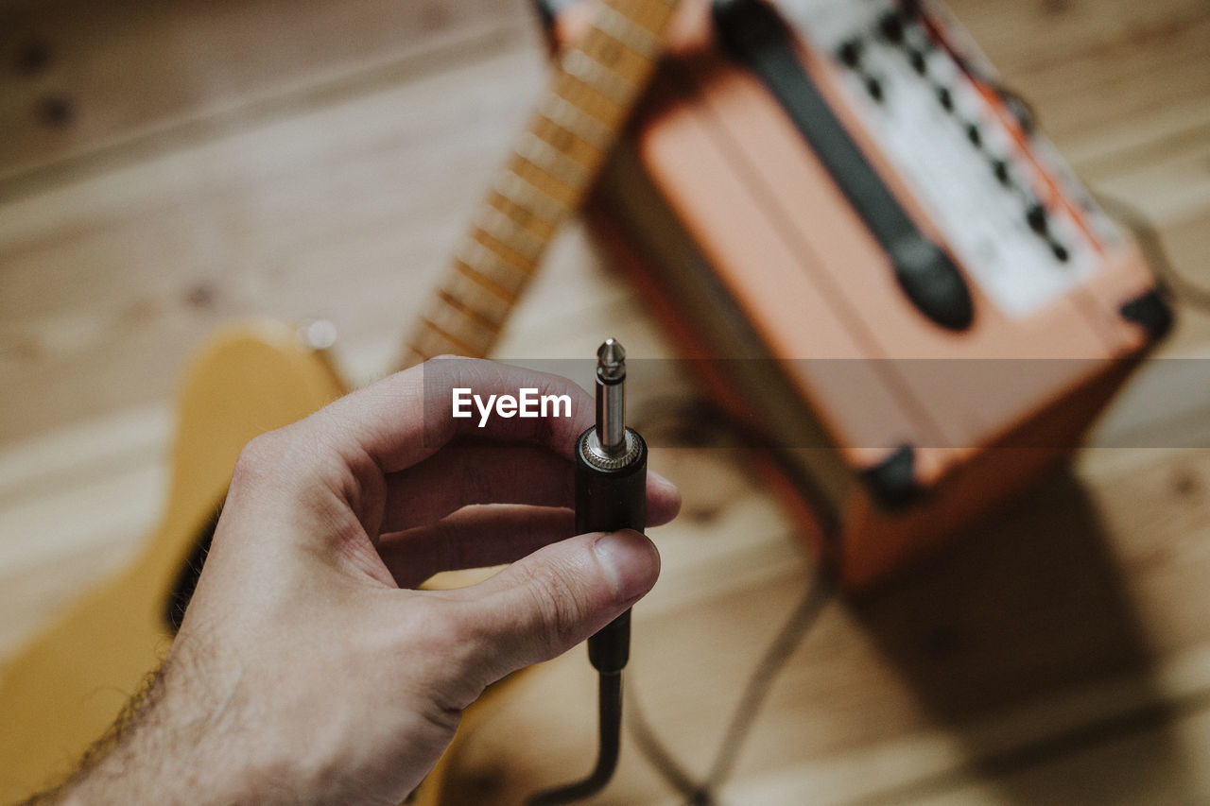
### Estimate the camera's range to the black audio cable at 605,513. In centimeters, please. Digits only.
26.8

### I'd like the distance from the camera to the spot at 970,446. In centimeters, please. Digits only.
38.4

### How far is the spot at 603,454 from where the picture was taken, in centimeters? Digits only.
25.5

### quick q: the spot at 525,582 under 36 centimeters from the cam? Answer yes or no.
Yes.

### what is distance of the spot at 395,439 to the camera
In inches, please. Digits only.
12.4

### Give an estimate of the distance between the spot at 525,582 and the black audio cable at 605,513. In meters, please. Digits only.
0.028

